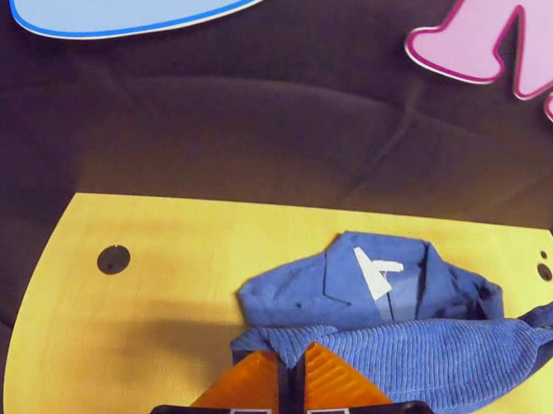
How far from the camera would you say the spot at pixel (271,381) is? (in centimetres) The camera is 9.3 cm from the spot at pixel (271,381).
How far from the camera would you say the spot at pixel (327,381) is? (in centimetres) The camera is 9.3 cm from the spot at pixel (327,381).
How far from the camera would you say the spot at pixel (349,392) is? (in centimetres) The camera is 8.3 cm from the spot at pixel (349,392).
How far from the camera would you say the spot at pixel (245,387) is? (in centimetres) The camera is 8.9 cm from the spot at pixel (245,387).
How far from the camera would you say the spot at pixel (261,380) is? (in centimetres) The camera is 9.5 cm from the spot at pixel (261,380).
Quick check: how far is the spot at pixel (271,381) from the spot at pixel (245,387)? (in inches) Best guess: 0.4 in.
